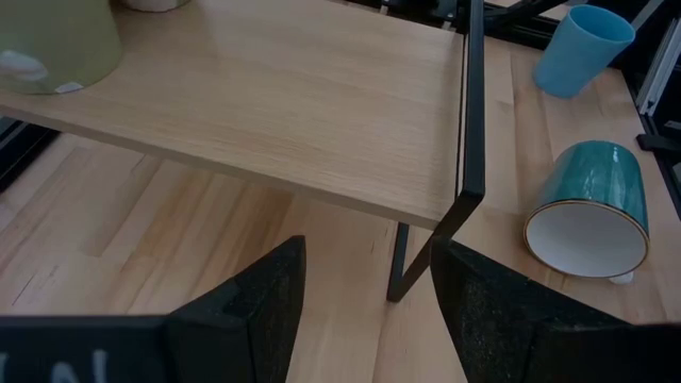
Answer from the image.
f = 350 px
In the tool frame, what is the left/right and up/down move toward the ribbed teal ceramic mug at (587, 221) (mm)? 209 mm right / 72 mm down.
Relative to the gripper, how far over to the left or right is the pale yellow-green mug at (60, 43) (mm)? 167 mm left.
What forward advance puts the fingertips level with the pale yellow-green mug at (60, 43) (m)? 0.108 m.
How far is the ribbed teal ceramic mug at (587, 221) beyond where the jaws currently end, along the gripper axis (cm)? 18.4 cm.
